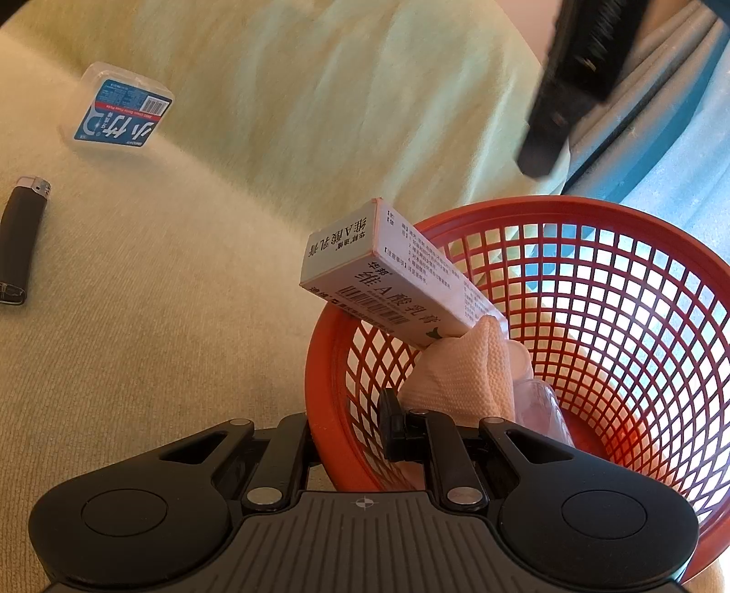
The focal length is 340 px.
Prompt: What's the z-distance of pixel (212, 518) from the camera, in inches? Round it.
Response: 2 in.

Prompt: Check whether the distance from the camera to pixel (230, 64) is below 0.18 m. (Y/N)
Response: N.

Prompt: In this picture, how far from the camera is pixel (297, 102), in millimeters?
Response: 335 mm.

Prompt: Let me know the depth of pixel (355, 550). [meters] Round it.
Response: 0.04 m.

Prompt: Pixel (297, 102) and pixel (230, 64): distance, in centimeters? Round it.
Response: 11 cm.

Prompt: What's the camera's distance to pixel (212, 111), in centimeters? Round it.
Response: 32 cm.

